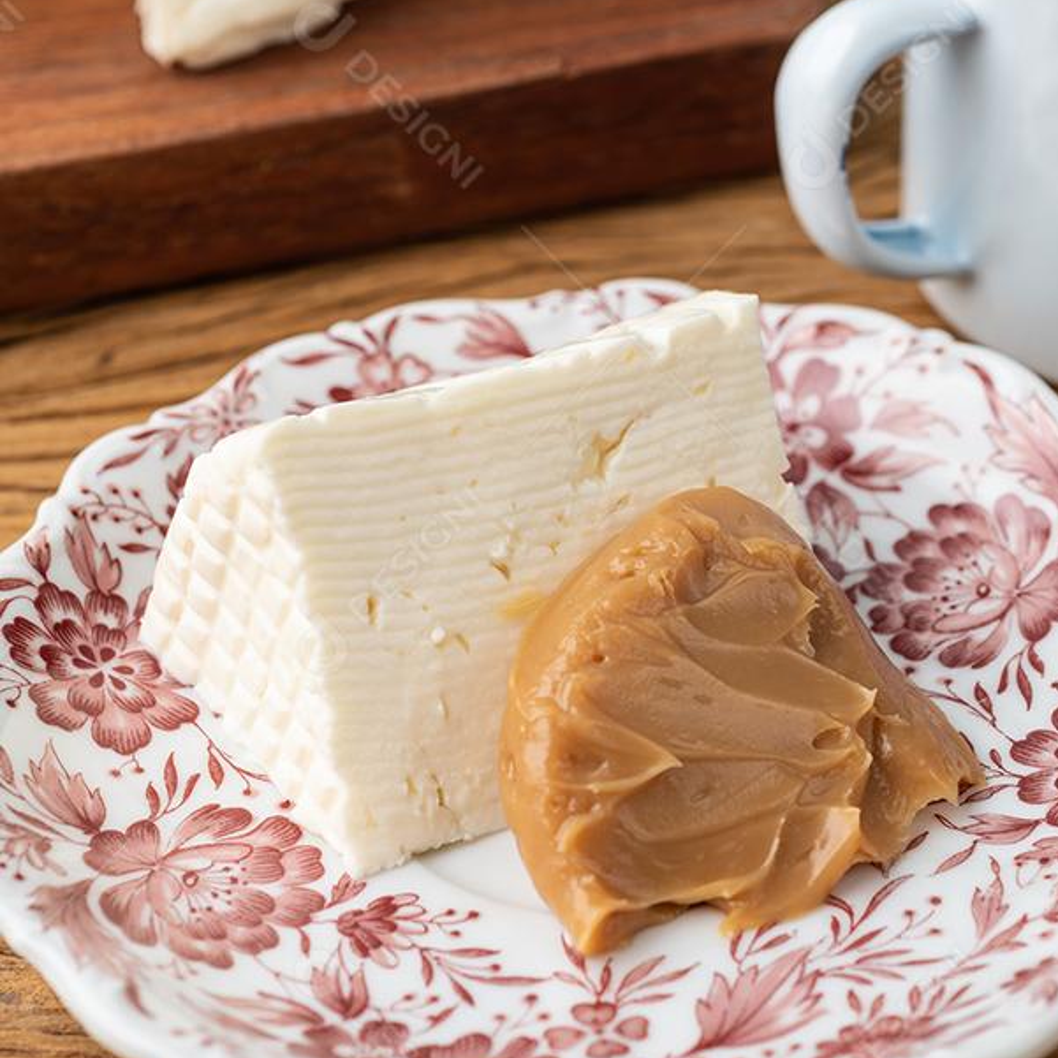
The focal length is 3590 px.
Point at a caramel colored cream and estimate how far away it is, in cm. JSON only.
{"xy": [712, 727], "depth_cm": 50.0}
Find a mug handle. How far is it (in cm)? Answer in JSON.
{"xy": [830, 122], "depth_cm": 58.1}
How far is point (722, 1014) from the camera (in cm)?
48.4
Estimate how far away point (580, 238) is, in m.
0.653
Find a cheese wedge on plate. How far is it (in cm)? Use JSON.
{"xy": [435, 555], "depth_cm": 51.4}
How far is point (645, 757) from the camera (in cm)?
49.4
